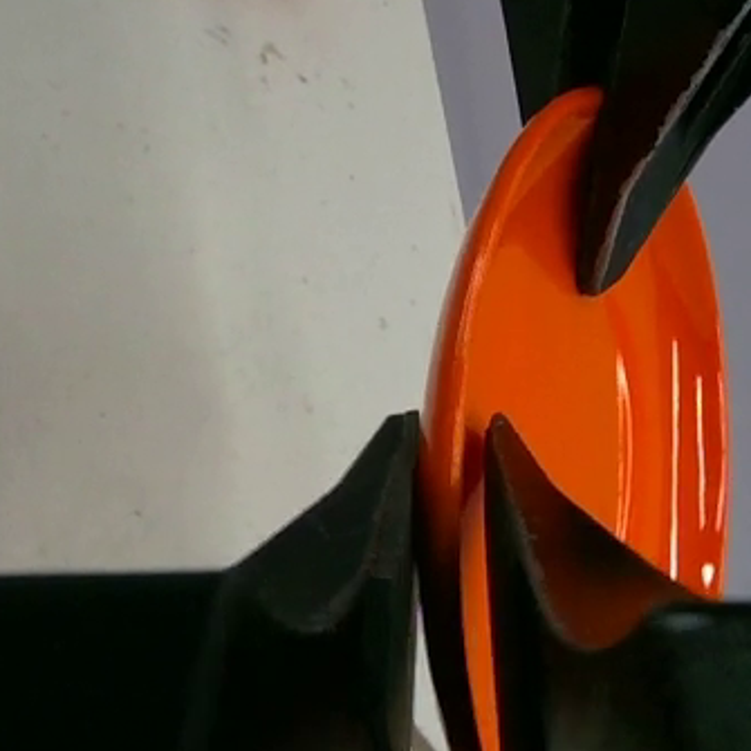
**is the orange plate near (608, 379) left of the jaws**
no

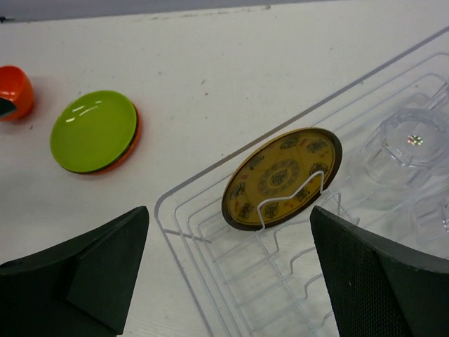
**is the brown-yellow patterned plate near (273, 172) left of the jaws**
no

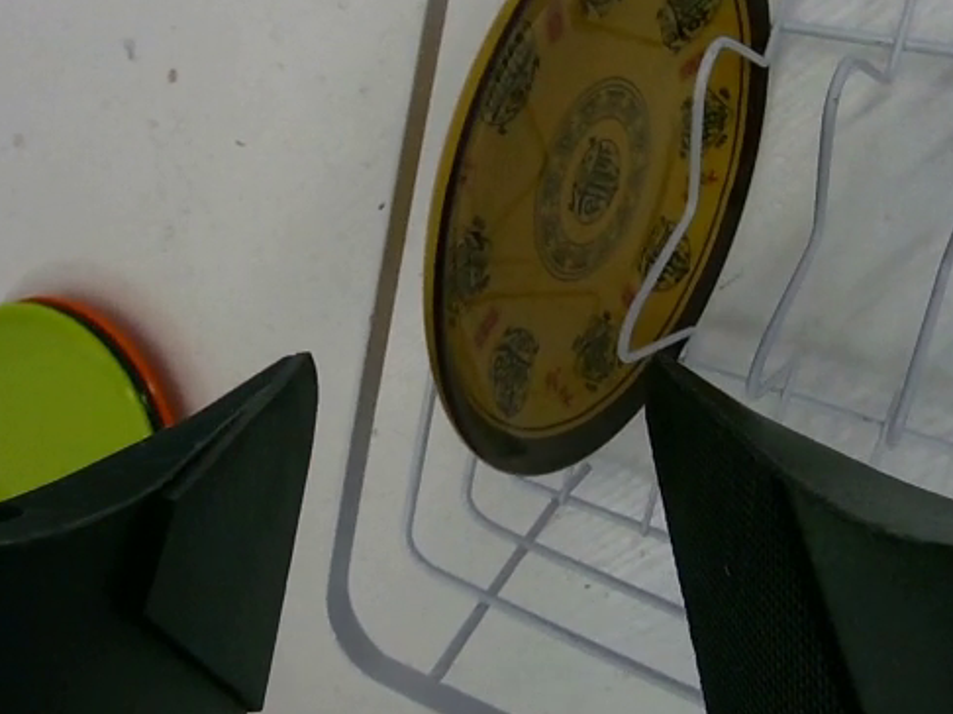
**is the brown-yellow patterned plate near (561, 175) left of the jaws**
no

